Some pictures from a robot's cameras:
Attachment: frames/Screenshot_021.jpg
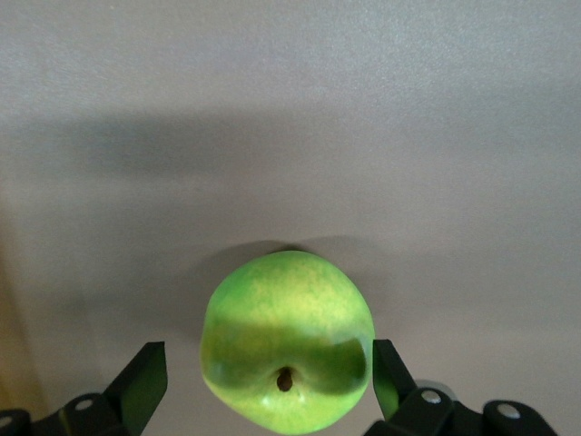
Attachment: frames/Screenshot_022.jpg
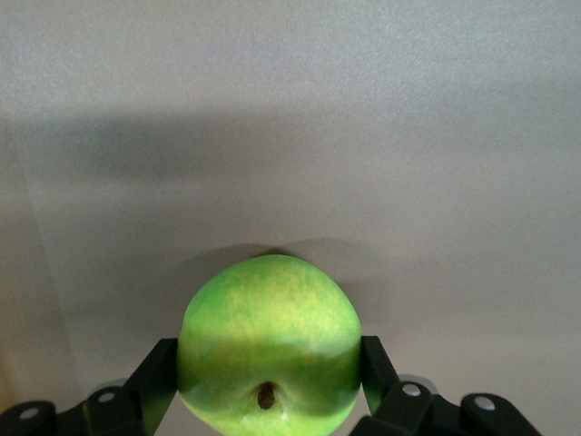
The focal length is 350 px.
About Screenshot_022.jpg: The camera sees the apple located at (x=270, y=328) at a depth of 12.6 cm.
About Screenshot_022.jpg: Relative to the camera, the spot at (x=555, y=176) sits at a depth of 17.3 cm.
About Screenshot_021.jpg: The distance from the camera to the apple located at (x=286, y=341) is 13.4 cm.
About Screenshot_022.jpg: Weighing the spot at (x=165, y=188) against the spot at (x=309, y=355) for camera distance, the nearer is the spot at (x=309, y=355).
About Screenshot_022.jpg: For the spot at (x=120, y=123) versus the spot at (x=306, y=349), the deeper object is the spot at (x=120, y=123).
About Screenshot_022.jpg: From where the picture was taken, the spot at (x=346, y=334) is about 13.6 cm away.
